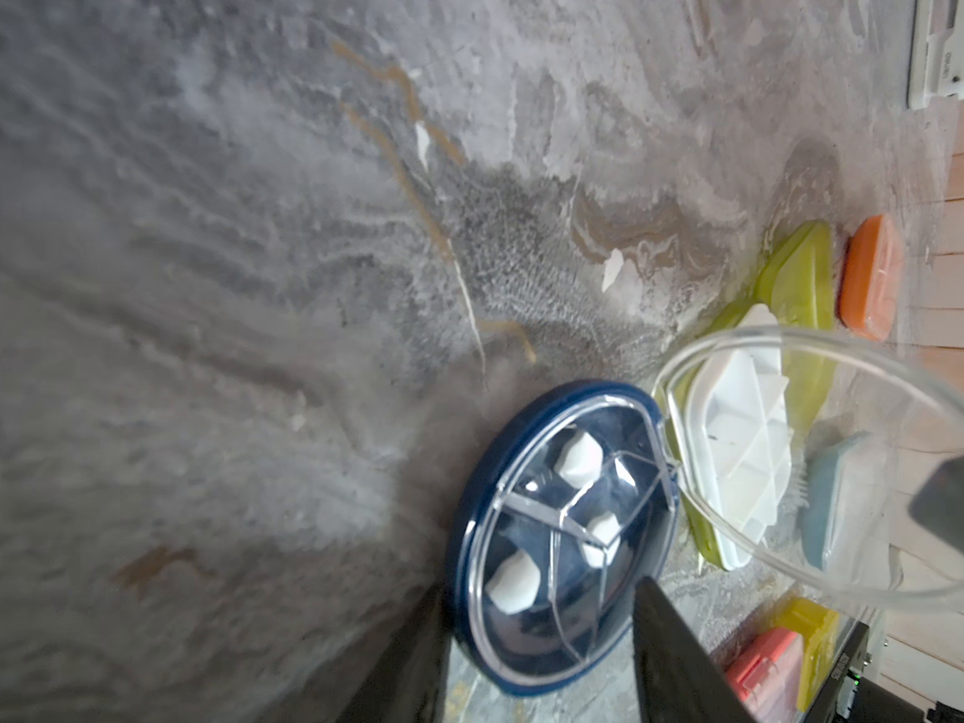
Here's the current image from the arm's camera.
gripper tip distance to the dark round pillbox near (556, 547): 1.3 cm
